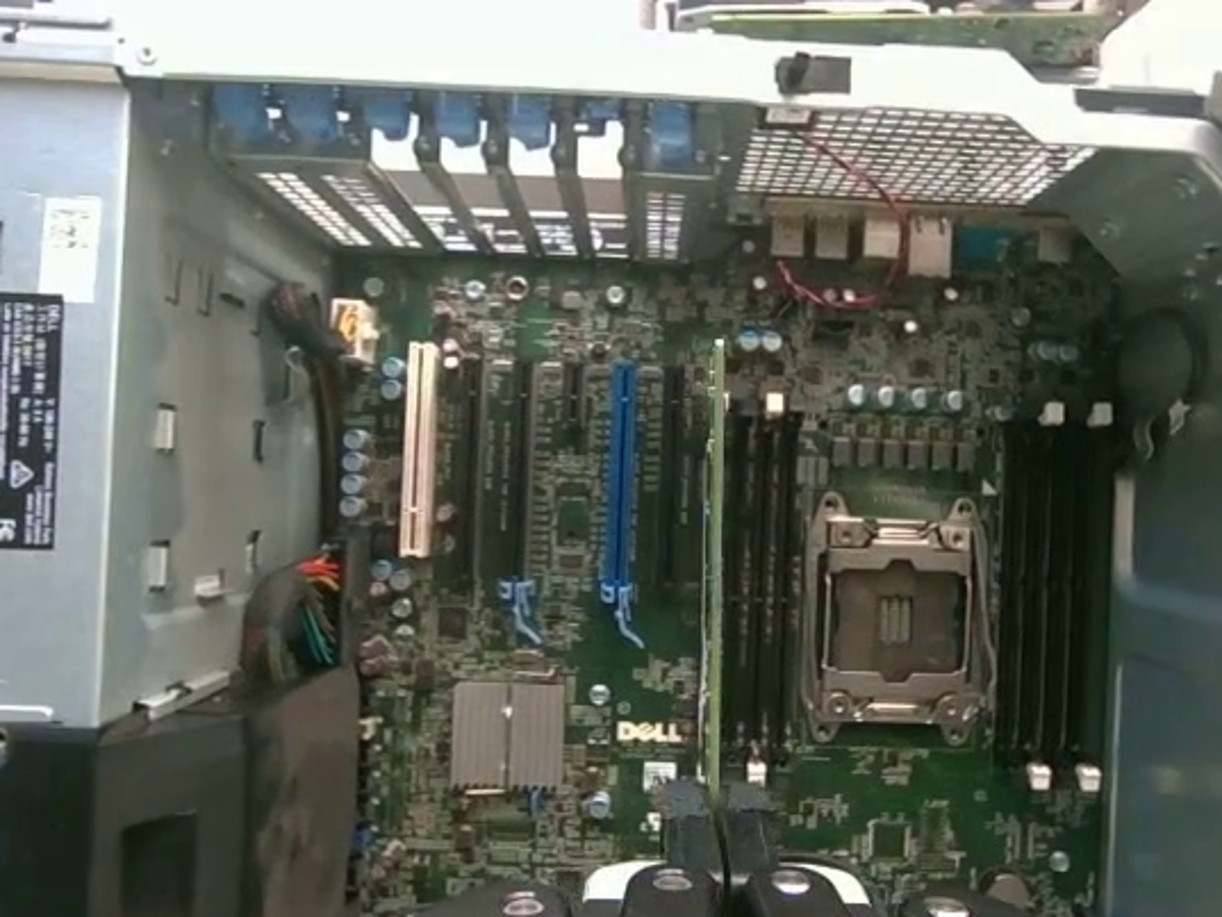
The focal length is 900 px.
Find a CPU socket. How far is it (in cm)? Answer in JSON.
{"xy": [893, 638], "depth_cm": 37.0}
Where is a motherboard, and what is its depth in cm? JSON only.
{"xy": [742, 517], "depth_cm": 37.0}
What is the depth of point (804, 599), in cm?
36.9
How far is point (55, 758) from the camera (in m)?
0.219
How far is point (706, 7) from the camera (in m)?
0.319
